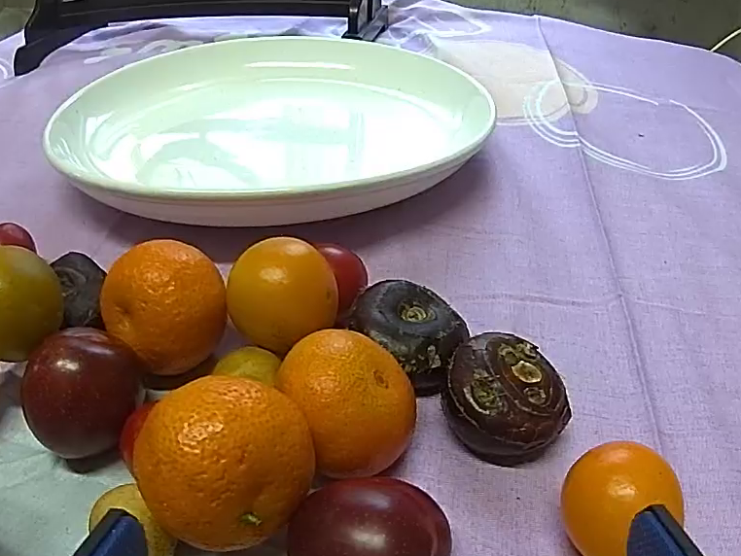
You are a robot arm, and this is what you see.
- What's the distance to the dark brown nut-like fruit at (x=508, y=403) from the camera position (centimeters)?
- approximately 17.6 centimeters
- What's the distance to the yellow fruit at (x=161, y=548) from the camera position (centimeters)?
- approximately 14.0 centimeters
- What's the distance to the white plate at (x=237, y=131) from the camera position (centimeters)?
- approximately 33.7 centimeters
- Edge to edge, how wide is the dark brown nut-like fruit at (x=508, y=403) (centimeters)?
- approximately 4.1 centimeters
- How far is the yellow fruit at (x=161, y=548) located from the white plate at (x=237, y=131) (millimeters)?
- approximately 269 millimeters
